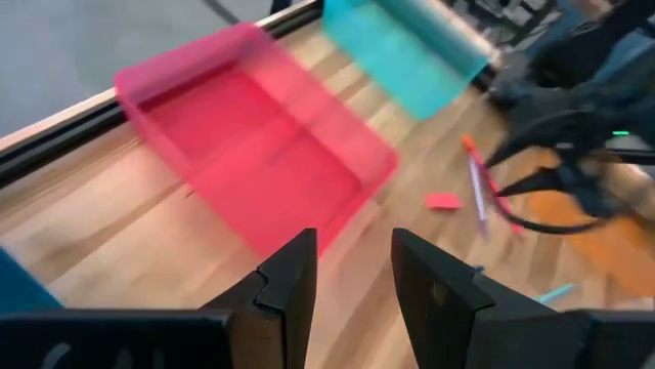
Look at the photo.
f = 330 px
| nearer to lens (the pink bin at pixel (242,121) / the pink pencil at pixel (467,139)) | pink bin |
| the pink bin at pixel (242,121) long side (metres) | 0.27 |
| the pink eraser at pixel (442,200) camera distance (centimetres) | 47 |
